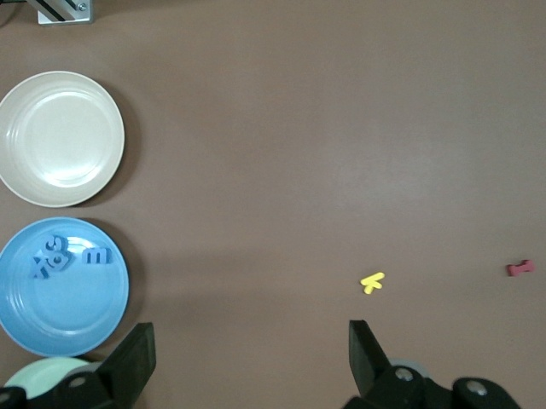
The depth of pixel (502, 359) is 467 mm.
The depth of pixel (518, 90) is 477 mm.
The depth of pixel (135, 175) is 491 mm.
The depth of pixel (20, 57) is 502 mm.
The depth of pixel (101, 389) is 99 mm.
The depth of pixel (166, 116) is 492 mm.
